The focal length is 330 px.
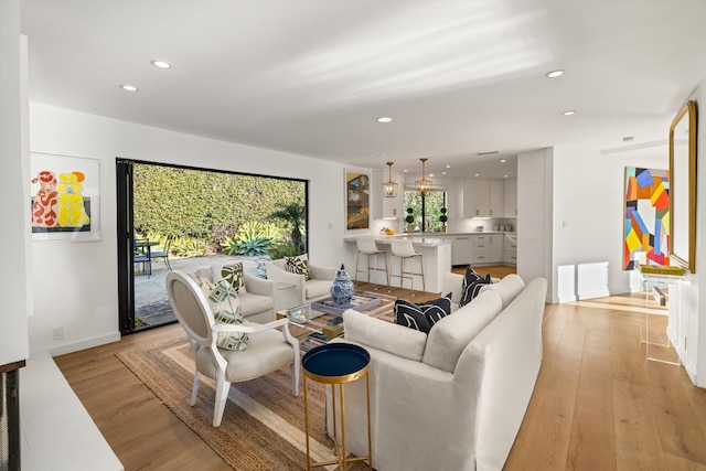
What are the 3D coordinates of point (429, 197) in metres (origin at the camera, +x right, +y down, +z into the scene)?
(2.12, -1.04, 9.04)

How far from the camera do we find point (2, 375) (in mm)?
1218

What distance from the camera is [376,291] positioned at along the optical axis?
19.6 feet

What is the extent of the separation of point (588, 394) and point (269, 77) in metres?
3.48

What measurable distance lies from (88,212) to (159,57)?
6.99 feet

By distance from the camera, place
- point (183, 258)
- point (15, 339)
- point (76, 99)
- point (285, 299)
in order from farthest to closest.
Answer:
point (183, 258), point (285, 299), point (76, 99), point (15, 339)

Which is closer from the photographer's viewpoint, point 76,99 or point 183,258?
point 76,99

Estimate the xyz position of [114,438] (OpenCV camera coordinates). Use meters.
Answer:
(-1.50, 1.28, 2.05)

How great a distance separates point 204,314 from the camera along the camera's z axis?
2.03 metres

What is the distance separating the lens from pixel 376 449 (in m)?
1.75

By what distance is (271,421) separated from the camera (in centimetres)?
218

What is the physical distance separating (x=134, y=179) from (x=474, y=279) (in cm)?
391

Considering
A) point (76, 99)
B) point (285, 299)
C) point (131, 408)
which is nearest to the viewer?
point (131, 408)

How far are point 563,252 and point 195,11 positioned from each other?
569 centimetres

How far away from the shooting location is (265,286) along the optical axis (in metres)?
3.91

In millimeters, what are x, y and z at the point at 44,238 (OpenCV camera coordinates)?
(-2993, 32, 3166)

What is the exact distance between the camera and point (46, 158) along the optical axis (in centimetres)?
317

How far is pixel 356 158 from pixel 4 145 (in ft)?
17.2

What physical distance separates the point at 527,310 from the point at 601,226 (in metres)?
4.48

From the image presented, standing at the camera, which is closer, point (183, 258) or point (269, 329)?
point (269, 329)

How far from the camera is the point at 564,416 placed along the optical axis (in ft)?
7.36

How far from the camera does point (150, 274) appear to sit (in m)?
5.11

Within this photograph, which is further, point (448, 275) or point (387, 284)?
point (387, 284)
